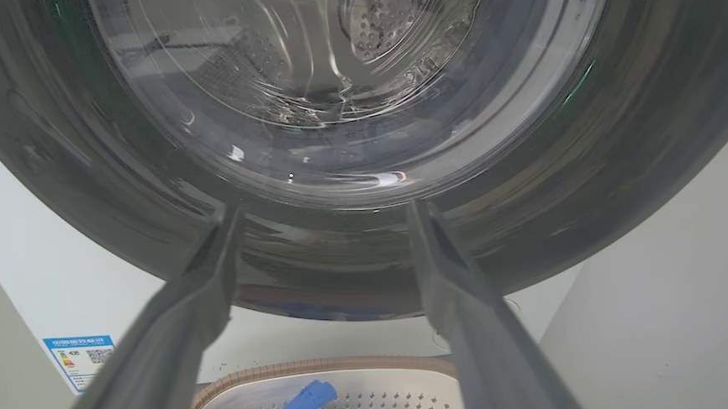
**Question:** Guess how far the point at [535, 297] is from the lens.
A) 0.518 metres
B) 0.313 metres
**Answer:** A)

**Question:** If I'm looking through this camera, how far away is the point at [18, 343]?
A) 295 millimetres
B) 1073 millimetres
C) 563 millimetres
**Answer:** C)

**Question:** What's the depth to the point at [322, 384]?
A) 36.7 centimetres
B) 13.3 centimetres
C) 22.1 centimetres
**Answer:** A)

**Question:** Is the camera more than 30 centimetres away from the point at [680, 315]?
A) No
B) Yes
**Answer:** B)

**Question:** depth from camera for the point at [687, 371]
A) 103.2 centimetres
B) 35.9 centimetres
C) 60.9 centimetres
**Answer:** C)

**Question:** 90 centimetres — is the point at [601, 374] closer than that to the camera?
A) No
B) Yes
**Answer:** B)

